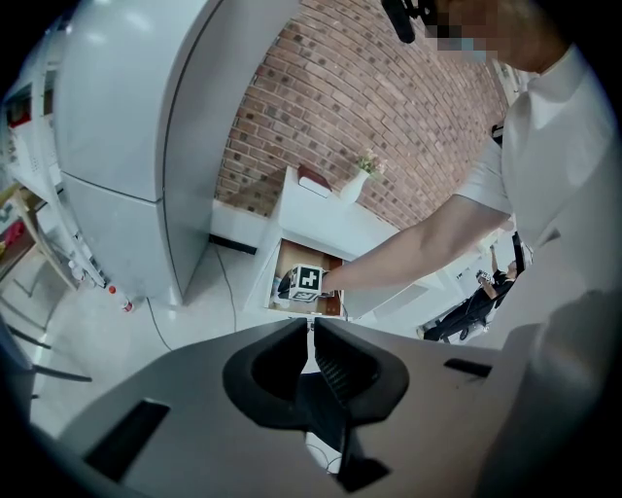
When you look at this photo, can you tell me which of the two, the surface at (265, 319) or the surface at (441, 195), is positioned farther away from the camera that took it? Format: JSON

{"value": "surface at (441, 195)"}

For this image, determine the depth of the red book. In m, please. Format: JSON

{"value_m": 0.687}

